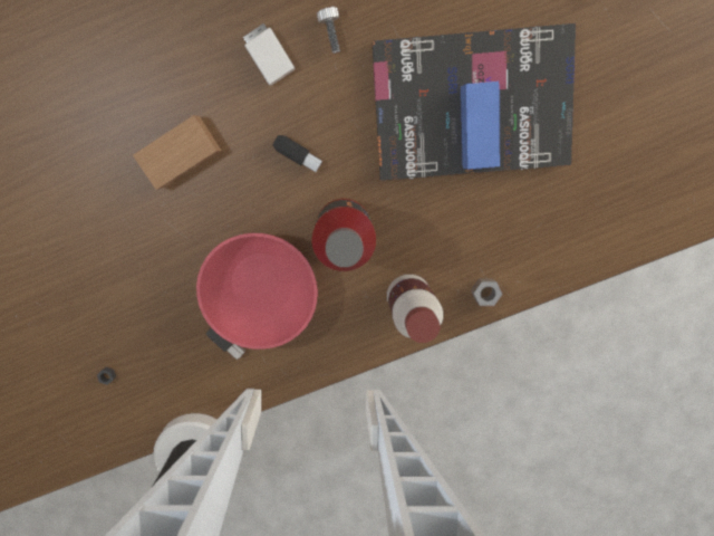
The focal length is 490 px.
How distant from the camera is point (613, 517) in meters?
1.636

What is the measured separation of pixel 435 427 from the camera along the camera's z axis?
1.536 metres

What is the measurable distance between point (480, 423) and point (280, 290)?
120.7 centimetres

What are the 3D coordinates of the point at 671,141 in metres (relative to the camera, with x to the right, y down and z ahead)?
(0.312, -0.126, 0.501)

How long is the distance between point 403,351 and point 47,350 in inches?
15.48

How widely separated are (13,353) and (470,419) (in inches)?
50.90

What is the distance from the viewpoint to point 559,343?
1.482m

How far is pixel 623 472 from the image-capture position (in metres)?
1.596

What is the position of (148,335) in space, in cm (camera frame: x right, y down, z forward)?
(-22.8, 7.4, 53.2)

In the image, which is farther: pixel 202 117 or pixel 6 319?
pixel 6 319

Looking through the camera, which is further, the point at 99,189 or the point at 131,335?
the point at 131,335

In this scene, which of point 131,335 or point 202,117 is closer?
point 202,117

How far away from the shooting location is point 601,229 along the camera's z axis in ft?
1.708

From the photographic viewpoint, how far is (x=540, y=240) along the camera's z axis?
1.710ft

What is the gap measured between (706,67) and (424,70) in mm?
273

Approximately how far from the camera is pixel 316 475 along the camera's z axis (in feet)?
5.132

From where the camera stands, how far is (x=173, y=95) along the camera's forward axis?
0.474 m
